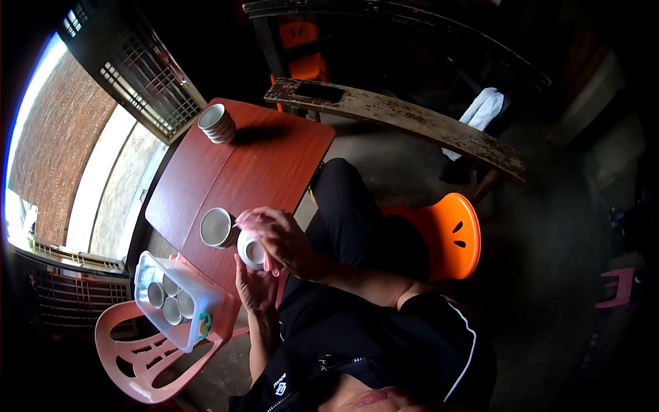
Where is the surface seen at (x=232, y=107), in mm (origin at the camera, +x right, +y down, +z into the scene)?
(-376, -377, 690)

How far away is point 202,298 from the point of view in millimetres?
484

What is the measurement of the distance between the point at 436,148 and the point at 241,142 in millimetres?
1074

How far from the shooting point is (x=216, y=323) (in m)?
0.577

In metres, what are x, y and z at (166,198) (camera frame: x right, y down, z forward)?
(-0.615, -0.024, 0.619)

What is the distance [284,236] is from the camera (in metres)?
0.323

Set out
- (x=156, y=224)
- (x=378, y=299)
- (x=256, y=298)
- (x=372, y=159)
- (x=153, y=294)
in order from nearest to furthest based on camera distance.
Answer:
(x=256, y=298), (x=378, y=299), (x=153, y=294), (x=156, y=224), (x=372, y=159)

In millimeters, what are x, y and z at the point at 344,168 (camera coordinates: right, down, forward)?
(38, -93, 537)

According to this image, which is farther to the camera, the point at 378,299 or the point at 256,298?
the point at 378,299

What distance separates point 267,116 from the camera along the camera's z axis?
66.9 centimetres

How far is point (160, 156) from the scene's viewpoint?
121.6 cm

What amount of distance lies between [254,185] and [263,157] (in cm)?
9.4

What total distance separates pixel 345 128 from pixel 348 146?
13.8cm

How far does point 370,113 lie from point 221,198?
1.863 ft

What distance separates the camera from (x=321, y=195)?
1.865 feet

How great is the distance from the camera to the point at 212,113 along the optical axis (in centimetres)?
54.3

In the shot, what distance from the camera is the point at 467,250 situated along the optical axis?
544 mm

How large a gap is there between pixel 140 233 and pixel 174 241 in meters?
1.085

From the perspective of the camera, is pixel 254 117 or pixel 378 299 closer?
pixel 378 299

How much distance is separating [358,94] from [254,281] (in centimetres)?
69.7

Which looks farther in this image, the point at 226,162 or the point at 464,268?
the point at 226,162

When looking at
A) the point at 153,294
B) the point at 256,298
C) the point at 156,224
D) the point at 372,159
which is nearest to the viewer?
the point at 256,298

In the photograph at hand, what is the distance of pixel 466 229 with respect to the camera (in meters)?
0.566
